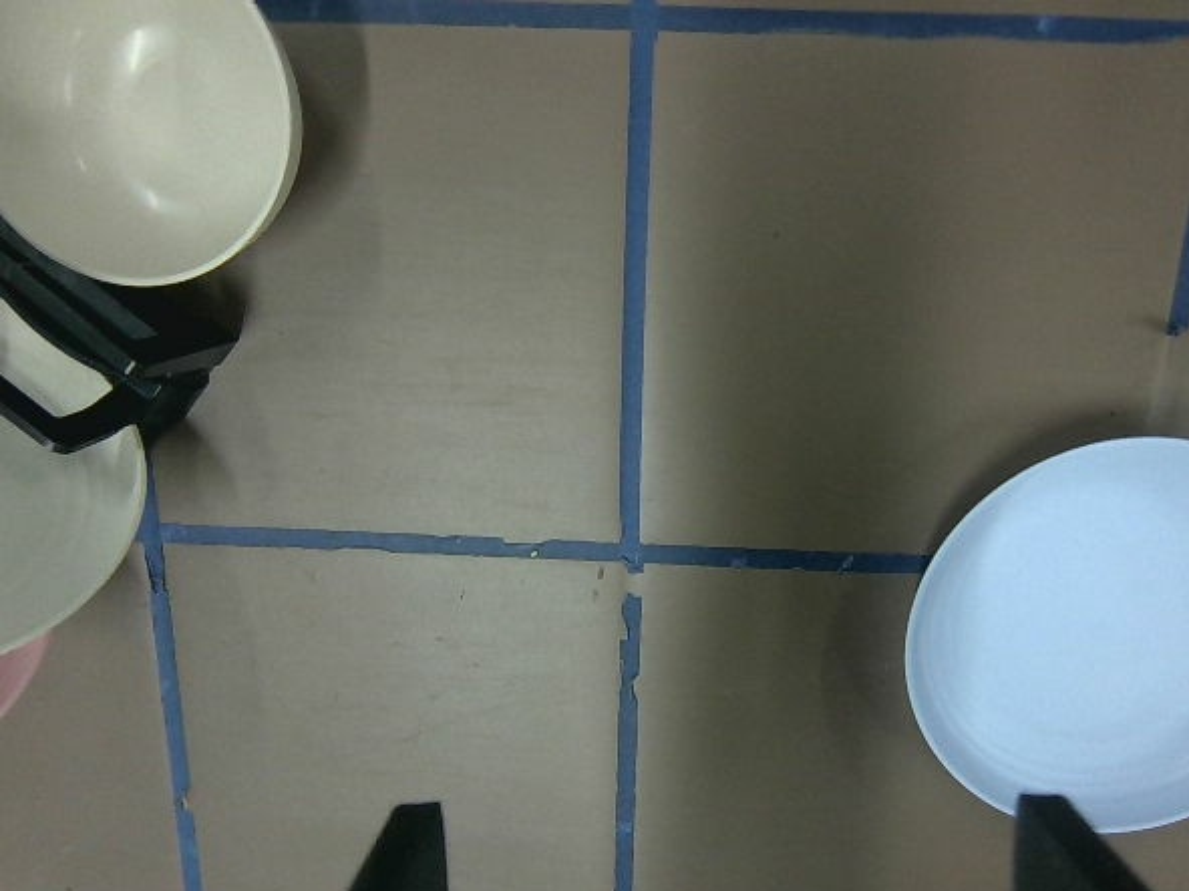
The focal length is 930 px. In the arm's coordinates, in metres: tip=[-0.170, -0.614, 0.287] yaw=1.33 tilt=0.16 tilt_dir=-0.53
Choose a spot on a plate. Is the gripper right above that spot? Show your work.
Plate: at (1097, 624)
Going straight down, the gripper lands at: (703, 447)
Offset right in the image ≈ 0.193 m
Offset up in the image ≈ -0.089 m
Image right, in the arm's axes = (cos(yaw), sin(yaw)) = (cos(1.33), sin(1.33)) = (0.238, 0.971)
Image up, in the arm's axes = (-sin(yaw), cos(yaw)) = (-0.971, 0.238)
Move = offset right × image right + offset up × image up = 0.193 × (0.238, 0.971) + (-0.089) × (-0.971, 0.238) = (0.132, 0.166) m
New position = tip + move = (-0.170, -0.614) + (0.132, 0.166) = (-0.038, -0.448) m
Distance to move = √(0.132² + 0.166²) = 0.212 m
Lined up (within 0.02 m)? 0.212 ≥ 0.02, so no
